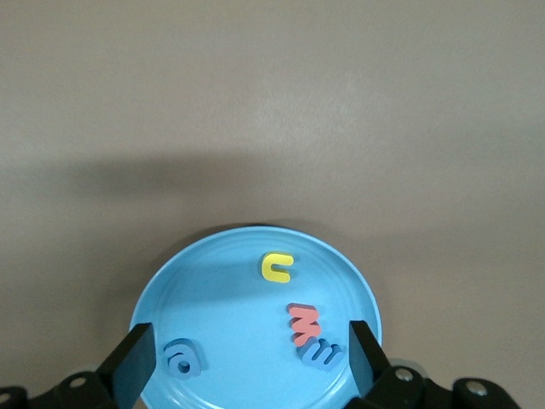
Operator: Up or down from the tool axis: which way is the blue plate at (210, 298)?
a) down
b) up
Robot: a) down
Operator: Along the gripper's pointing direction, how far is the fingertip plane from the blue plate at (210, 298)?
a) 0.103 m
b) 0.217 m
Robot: a) 0.103 m
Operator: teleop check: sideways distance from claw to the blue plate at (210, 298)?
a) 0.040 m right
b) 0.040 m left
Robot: b) 0.040 m left
